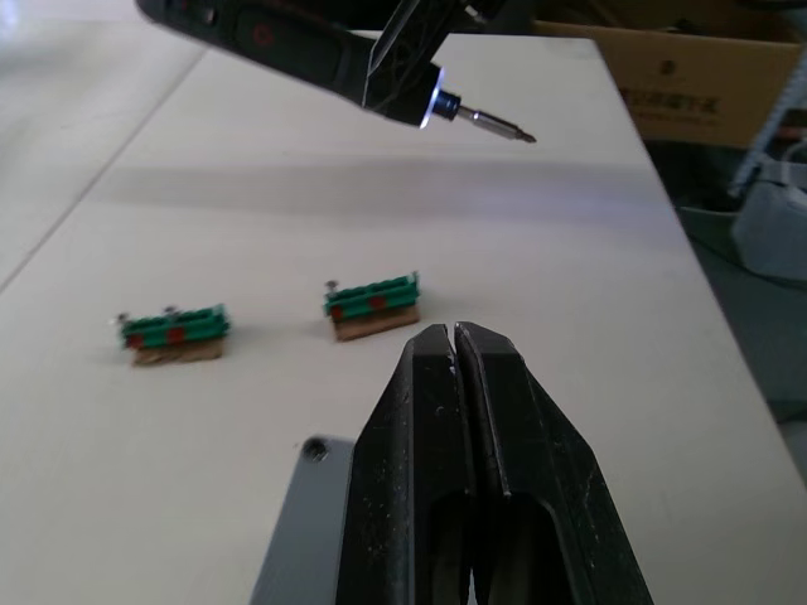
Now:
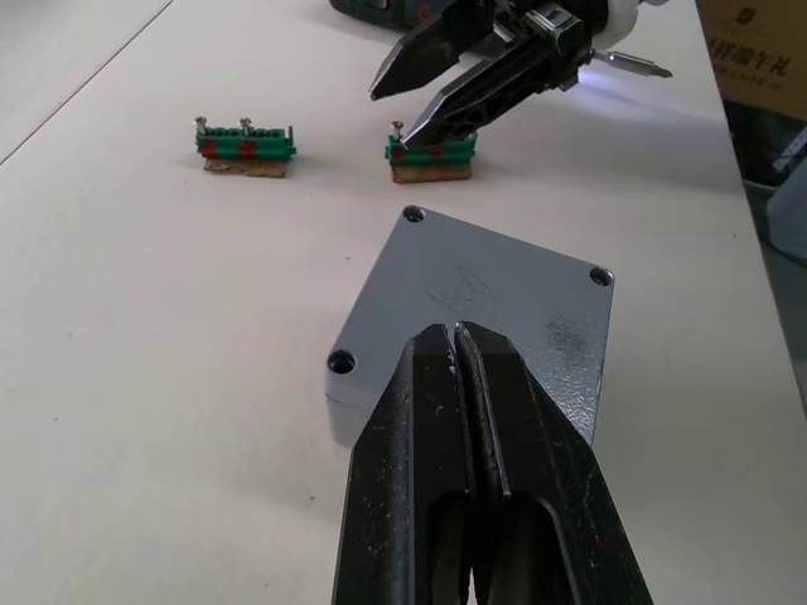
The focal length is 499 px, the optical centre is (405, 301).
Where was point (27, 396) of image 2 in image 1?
out of view
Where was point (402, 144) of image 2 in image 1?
[341, 300]
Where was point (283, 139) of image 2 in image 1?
[212, 318]
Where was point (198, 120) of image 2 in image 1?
[120, 317]
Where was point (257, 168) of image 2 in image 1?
[190, 351]
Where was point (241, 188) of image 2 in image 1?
[174, 378]
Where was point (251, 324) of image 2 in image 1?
[191, 554]
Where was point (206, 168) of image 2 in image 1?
[134, 362]
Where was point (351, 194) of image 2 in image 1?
[293, 364]
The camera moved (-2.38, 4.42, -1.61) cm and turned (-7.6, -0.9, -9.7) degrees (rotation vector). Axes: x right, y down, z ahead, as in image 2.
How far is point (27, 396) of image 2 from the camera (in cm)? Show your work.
In image 1: out of view, so can't triangulate
Estimated depth ~ 18.1 cm
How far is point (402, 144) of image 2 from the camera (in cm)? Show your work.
In image 1: (341, 300)
Lens distortion: small
Corrected for the turn = (341, 300) rotated by (7.6, 0.9, 9.7) degrees = (355, 224)
Disparity in y = 224 - 144 = 80 px
Pixels from centre = 224 - 301 = -77 px
Depth = (focal length * move down - pixels from centre * move ahead) / disparity = (499 * 4.42 - (-77) * (-1.61)) / 80 = (2205.58 - 123.97) / 80 = 2081.61 / 80 = 26.0 cm
